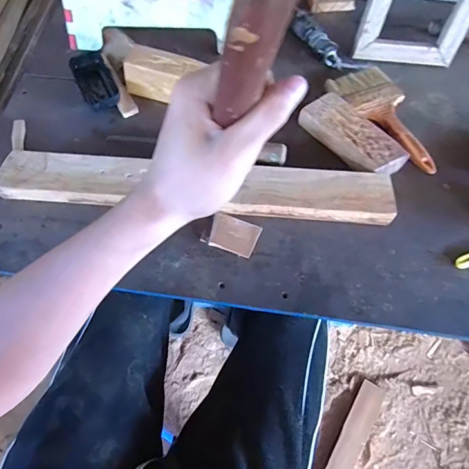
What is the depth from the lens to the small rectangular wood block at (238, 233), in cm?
45.1
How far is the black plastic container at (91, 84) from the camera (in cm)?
57.4
